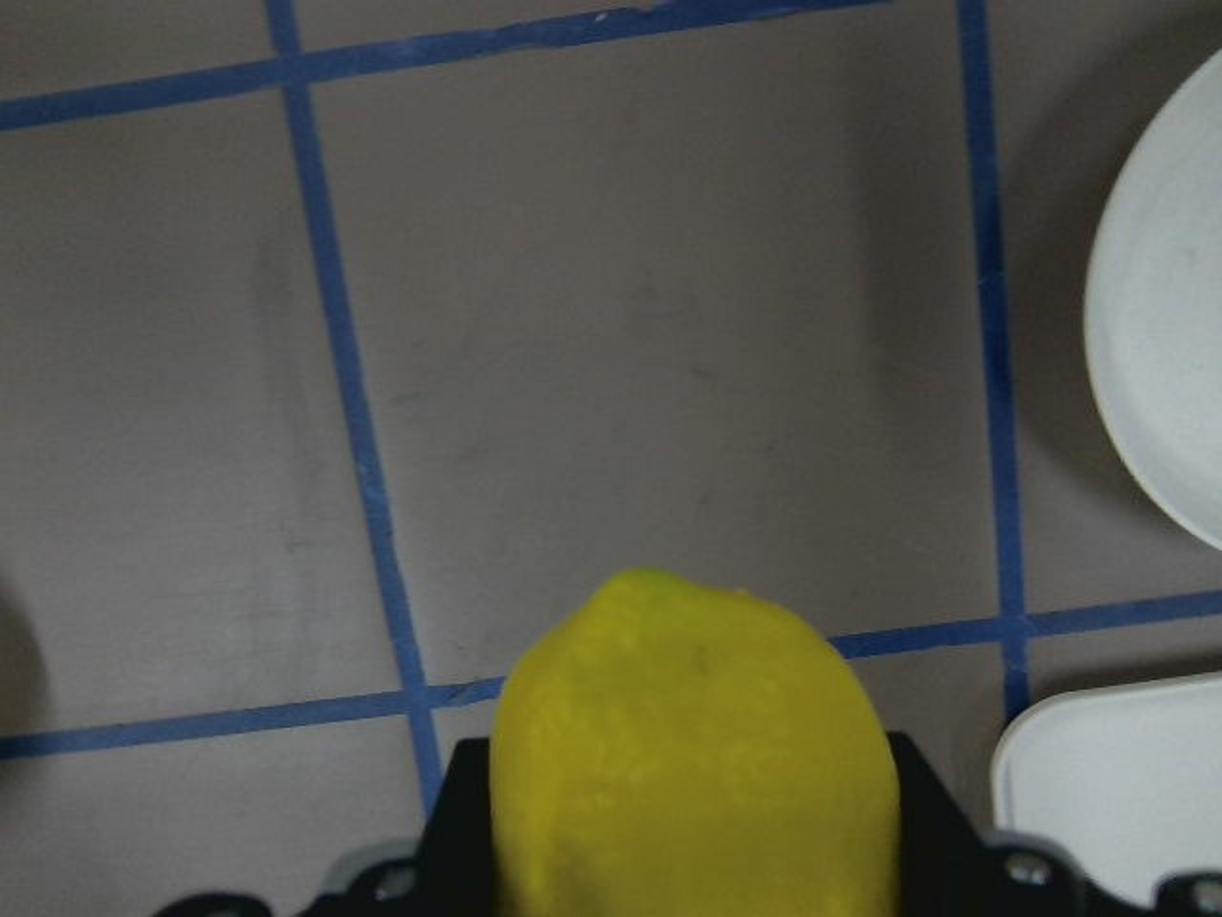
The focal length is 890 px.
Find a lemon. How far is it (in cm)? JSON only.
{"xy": [694, 765], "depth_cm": 11.9}
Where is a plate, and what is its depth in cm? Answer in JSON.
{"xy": [1156, 258], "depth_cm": 31.4}
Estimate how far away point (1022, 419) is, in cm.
33.2
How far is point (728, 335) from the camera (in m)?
0.326
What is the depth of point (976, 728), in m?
0.356
